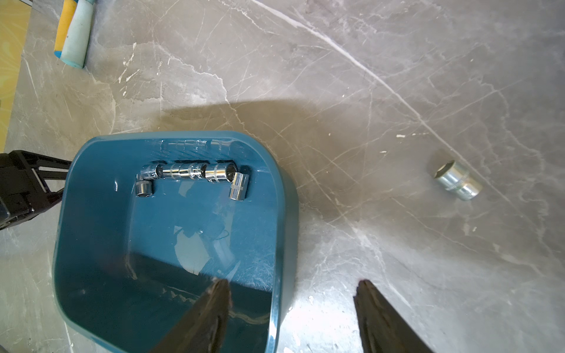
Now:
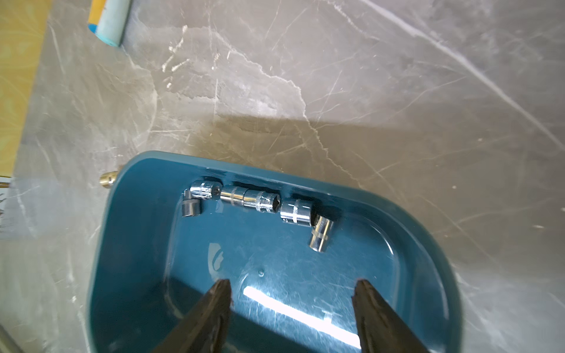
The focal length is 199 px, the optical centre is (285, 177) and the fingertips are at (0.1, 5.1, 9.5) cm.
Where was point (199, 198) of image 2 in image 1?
[150, 180]
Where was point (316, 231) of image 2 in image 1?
[233, 185]
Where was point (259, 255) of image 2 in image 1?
[198, 216]
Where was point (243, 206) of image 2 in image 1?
[181, 178]
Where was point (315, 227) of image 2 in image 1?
[233, 181]
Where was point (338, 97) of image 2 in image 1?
[249, 81]
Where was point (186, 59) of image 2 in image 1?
[137, 69]
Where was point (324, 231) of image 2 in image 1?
[239, 183]
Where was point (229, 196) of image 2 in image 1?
[169, 172]
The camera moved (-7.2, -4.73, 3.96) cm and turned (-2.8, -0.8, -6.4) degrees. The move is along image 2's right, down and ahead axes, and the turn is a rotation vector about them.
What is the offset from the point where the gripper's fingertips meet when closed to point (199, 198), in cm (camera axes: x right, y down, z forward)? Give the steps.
Match in image 1: (150, 180)
Lens distortion: small
Without the rotation = (150, 180) rotated by (2.8, 0.8, 6.4) degrees = (155, 155)
Shift in x = 155 - 199 = -44 px
Pixels from centre = 155 - 285 = -130 px
Depth = (focal length * move right - pixels from centre * move ahead) / shift = (199 * (-7.2) - (-130) * 3.96) / (-44) = (-1432.8 - (-514.8)) / (-44) = -918 / (-44) = 20.9 cm
Right of the camera = (x - centre x) * depth / focal length = (199 - 285) * 20.9 / 199 = -9.0 cm
Down from the camera = (y - centre y) * depth / focal length = (198 - 177) * 20.9 / 199 = 2.2 cm
Offset = (right, down, depth) - fingertips = (-9.0, 2.2, 20.9) - (0.1, 5.1, 9.5) = (-9.1, -2.9, 11.4) cm
Would closing now pinch that exact spot? no
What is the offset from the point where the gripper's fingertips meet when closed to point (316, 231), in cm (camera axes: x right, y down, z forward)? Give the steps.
Match in image 1: (233, 185)
Lens distortion: small
Without the rotation = (233, 185) rotated by (2.8, 0.8, 6.4) degrees = (236, 170)
Shift in x = 236 - 316 = -80 px
Pixels from centre = 236 - 285 = -49 px
Depth = (focal length * move right - pixels from centre * move ahead) / shift = (199 * (-7.2) - (-49) * 3.96) / (-80) = (-1432.8 - (-194.04)) / (-80) = -1238.76 / (-80) = 15.5 cm
Right of the camera ~ 2.5 cm
Down from the camera ~ 4.0 cm
Offset = (right, down, depth) - fingertips = (2.5, 4.0, 15.5) - (0.1, 5.1, 9.5) = (2.4, -1.1, 6.0) cm
Would closing now pinch that exact spot? no
